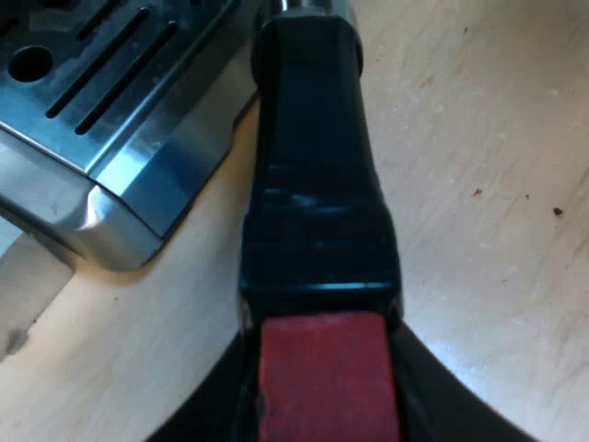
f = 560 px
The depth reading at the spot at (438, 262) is 10.4 inches.
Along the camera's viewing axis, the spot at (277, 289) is 3.4 inches out.
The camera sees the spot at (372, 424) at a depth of 3.1 inches.
